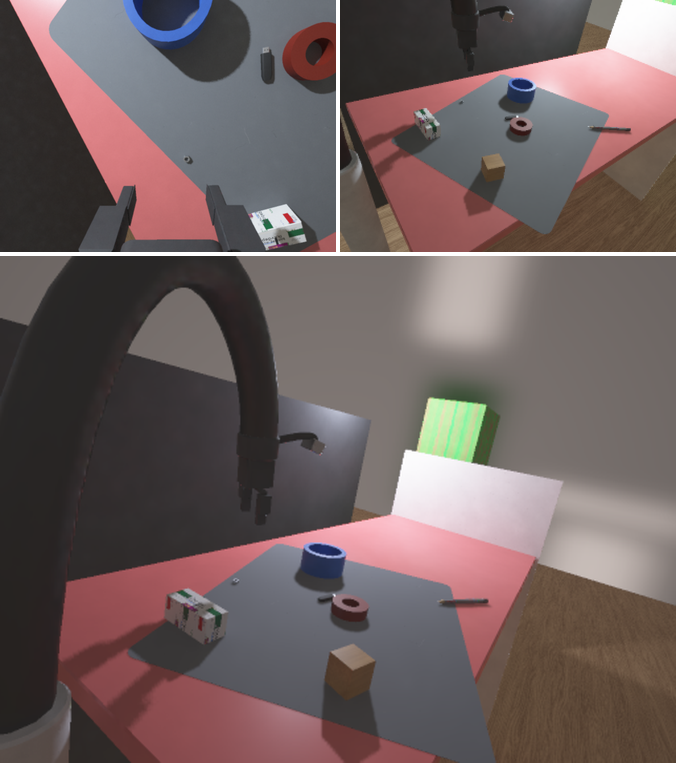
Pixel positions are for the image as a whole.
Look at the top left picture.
Prompt: Are you pointing at the nut at pixel [186, 160] closely enough that the miss is under 20 mm? Reply YES or NO.
Response: NO

Prompt: Tell me the along-axis distance from the gripper's tips to the nut at pixel [186, 160]. In mm, please.
Response: Around 116 mm

Prompt: Is the box at pixel [278, 227] beyond where the jaws end up after a 80 mm advance along their pointing direction? Reply YES or NO.
Response: NO

Prompt: To aim at the roll of tape at pixel [167, 37], where should the TCP go, across and up or down? In mm, please.
Response: Left by 4 mm / up by 136 mm

Prompt: left/right + up/down from the tool axis to the plug at pixel [266, 64]
In mm, please.
Response: Right by 127 mm / up by 107 mm

